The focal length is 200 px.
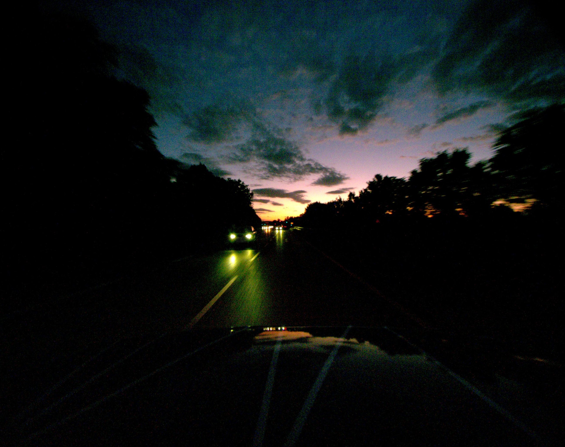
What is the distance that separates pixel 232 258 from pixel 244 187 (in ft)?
179

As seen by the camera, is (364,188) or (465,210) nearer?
(465,210)

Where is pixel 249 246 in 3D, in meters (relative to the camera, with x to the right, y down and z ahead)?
(-2.89, 1.73, 16.58)

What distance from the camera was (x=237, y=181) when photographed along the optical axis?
215ft

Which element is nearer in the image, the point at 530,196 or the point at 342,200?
the point at 530,196

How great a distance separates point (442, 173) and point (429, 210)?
4459 millimetres

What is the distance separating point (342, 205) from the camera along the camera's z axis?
63100 millimetres

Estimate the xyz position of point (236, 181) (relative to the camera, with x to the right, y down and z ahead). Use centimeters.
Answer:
(-1497, -1406, 6274)

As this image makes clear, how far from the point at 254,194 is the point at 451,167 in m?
51.8

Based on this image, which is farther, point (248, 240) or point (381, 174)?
point (381, 174)

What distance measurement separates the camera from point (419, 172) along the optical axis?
23349 millimetres

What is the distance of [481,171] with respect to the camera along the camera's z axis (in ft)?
65.7

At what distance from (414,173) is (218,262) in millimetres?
25861

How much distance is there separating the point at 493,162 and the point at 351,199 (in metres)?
37.5

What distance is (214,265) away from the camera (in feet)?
28.4

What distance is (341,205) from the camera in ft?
207

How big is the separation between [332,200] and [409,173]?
44.8 meters

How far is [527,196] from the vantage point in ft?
57.6

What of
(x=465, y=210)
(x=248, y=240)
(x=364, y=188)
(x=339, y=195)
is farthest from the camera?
(x=339, y=195)

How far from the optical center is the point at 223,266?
8.41m

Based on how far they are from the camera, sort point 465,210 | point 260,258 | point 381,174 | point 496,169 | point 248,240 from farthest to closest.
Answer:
point 381,174
point 465,210
point 496,169
point 248,240
point 260,258

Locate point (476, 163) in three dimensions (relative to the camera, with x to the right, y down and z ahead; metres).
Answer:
(19.11, -6.15, 19.64)

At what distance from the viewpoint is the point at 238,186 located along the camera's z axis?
205 ft
